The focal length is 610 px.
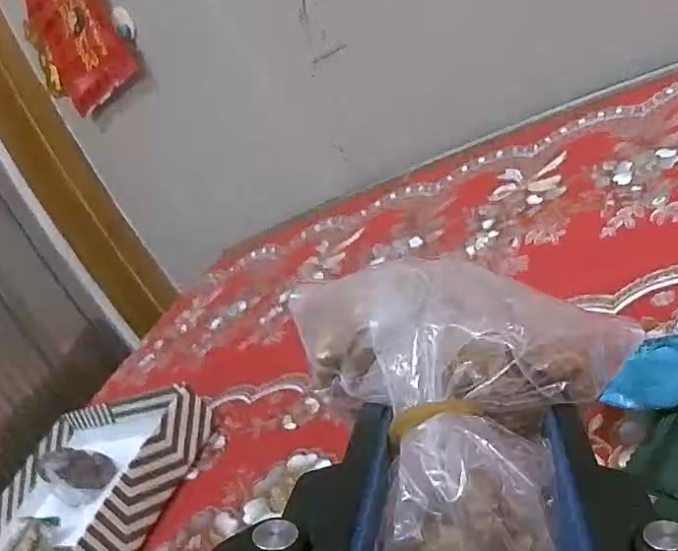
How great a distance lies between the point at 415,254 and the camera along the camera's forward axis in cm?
46.2

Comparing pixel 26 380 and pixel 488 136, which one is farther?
pixel 26 380

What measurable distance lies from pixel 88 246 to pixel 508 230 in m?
0.711

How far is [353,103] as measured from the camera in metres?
0.671

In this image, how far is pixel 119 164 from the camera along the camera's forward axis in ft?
2.898

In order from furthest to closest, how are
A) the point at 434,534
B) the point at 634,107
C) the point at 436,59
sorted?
the point at 436,59
the point at 634,107
the point at 434,534

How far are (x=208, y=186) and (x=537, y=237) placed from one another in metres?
0.562

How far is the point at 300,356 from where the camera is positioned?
0.433 meters

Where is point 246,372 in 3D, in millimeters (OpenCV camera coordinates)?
(-73, 74, 464)

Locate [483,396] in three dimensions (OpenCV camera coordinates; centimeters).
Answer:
(2.5, 2.2, 10.5)

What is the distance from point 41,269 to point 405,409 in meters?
0.884

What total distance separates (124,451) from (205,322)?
191mm

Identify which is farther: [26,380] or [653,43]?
[26,380]

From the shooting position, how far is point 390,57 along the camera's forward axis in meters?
0.622

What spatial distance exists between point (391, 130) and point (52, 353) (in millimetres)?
589

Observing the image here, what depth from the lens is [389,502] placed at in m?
0.098

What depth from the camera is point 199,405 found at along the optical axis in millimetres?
403

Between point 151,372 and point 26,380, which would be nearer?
point 151,372

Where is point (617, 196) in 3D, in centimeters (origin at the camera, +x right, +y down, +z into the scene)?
(17.4, -5.1, 35.4)

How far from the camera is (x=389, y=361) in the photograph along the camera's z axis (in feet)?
0.385

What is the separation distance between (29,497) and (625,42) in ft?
2.297

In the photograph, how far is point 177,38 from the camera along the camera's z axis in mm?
718

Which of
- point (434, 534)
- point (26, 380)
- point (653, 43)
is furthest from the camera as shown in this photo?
point (26, 380)
